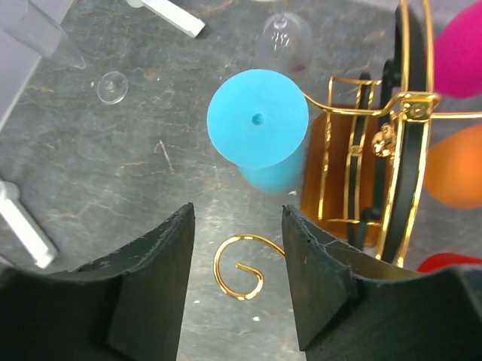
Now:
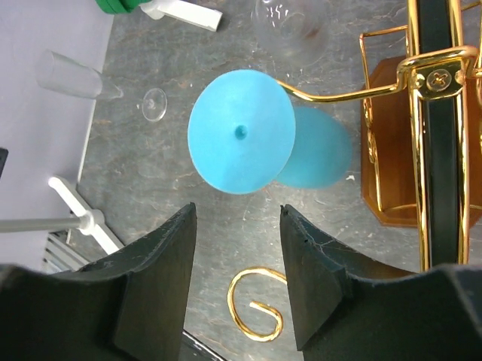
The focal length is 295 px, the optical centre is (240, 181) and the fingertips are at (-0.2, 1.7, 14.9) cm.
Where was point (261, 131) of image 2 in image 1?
[276, 122]
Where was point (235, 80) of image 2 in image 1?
[261, 77]
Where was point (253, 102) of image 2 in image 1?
[274, 98]
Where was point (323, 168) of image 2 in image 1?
[281, 176]
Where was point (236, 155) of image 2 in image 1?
[250, 136]
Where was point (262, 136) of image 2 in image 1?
[276, 126]
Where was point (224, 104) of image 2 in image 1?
[248, 93]
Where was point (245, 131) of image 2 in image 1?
[260, 119]
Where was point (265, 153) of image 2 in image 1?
[277, 139]
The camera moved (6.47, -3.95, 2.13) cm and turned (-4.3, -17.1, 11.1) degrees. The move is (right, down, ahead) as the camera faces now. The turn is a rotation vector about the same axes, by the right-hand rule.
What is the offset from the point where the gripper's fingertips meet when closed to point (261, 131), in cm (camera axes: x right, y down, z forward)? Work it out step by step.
Same point in image 1: (276, 122)
Lens distortion: small
Without the rotation = (276, 122) rotated by (4.3, 17.1, -11.1) degrees = (357, 77)
Parallax in x = 357 - 261 = 96 px
Pixels from centre = 357 - 240 = 117 px
Depth = (focal length * move right - pixels from centre * move ahead) / parallax = (295 * 6.47 - 117 * 2.13) / 96 = (1908.65 - 249.21) / 96 = 1659.44 / 96 = 17.3 cm
Right of the camera = (x - centre x) * depth / focal length = (261 - 240) * 17.3 / 295 = 1.2 cm
Down from the camera = (y - centre y) * depth / focal length = (131 - 181) * 17.3 / 295 = -2.9 cm
Offset = (right, down, depth) - fingertips = (1.2, -2.9, 17.3) - (-0.2, 1.7, 14.9) = (1.4, -4.6, 2.4) cm
Would the fingertips close on that exact spot? no
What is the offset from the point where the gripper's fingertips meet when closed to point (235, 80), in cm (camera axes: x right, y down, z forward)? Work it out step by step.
Same point in image 1: (261, 77)
Lens distortion: small
Without the rotation = (261, 77) rotated by (4.3, 17.1, -11.1) degrees = (330, 33)
Parallax in x = 330 - 235 = 95 px
Pixels from centre = 330 - 240 = 90 px
Depth = (focal length * move right - pixels from centre * move ahead) / parallax = (295 * 6.47 - 90 * 2.13) / 95 = (1908.65 - 191.7) / 95 = 1716.95 / 95 = 18.1 cm
Right of the camera = (x - centre x) * depth / focal length = (235 - 240) * 18.1 / 295 = -0.3 cm
Down from the camera = (y - centre y) * depth / focal length = (80 - 181) * 18.1 / 295 = -6.2 cm
Offset = (right, down, depth) - fingertips = (-0.3, -6.2, 18.1) - (-0.2, 1.7, 14.9) = (-0.1, -7.9, 3.2) cm
Would the fingertips close on that exact spot? no
